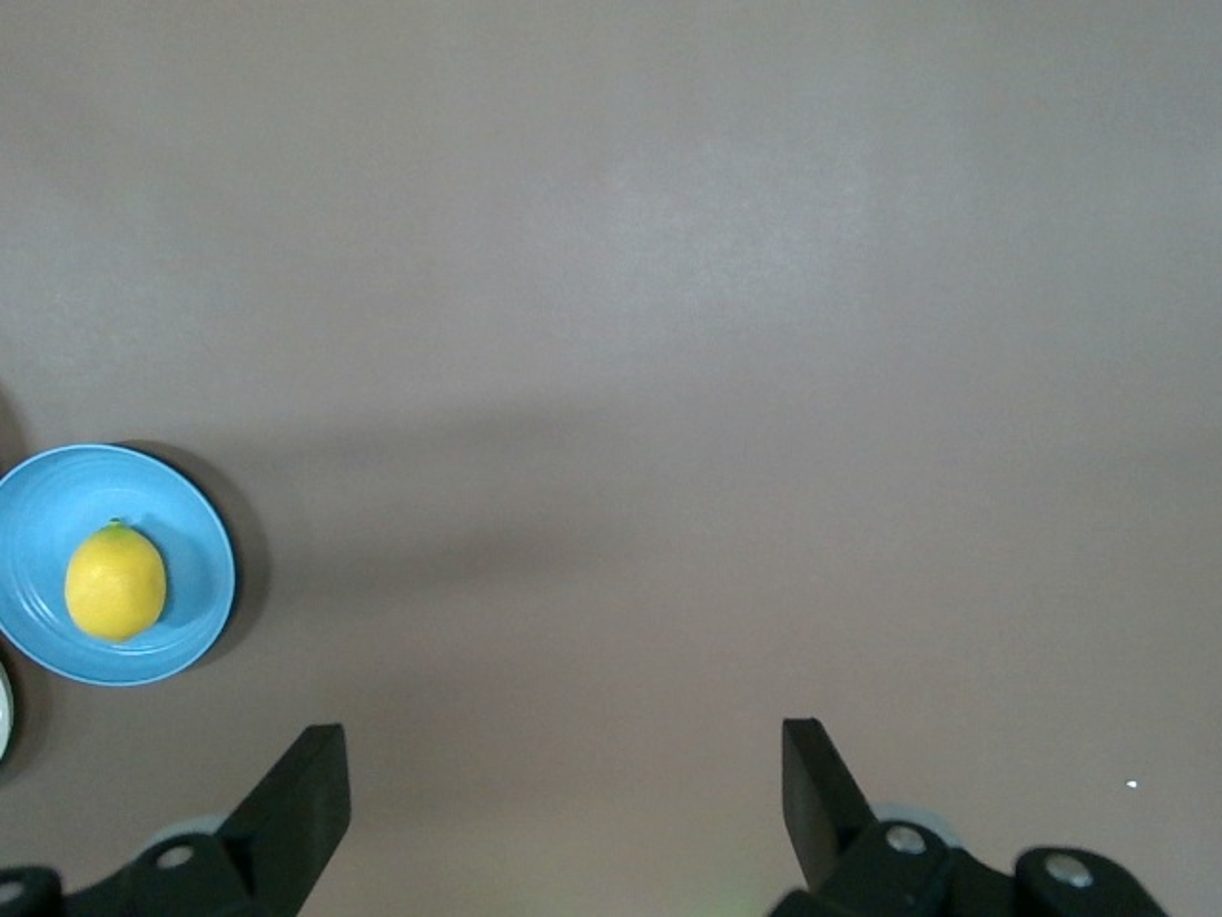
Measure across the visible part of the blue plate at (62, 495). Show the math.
Real size: about 19.4 cm
Edge pixels: (118, 447), (118, 684)
Size in the image = 684 - 447 = 237 px
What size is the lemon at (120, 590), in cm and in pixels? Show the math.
Real size: about 7.6 cm
Edge pixels: (78, 548), (152, 622)
Size in the image = sqrt((152 - 78)^2 + (622 - 548)^2) = 105 px
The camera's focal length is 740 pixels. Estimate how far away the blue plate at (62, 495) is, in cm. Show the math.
Distance from the camera = focal length * real size / size in the image = 740 * 19.4 / 237 = 60.6 cm
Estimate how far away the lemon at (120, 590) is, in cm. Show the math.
Distance from the camera = focal length * real size / size in the image = 740 * 7.6 / 105 = 53.6 cm
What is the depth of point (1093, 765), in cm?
65.7
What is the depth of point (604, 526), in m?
0.605
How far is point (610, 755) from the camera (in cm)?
64.1
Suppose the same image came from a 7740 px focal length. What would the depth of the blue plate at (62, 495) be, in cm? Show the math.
Distance from the camera = focal length * real size / size in the image = 7740 * 19.4 / 237 = 633.6 cm
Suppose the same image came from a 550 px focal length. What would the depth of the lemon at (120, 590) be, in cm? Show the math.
Distance from the camera = focal length * real size / size in the image = 550 * 7.6 / 105 = 39.8 cm
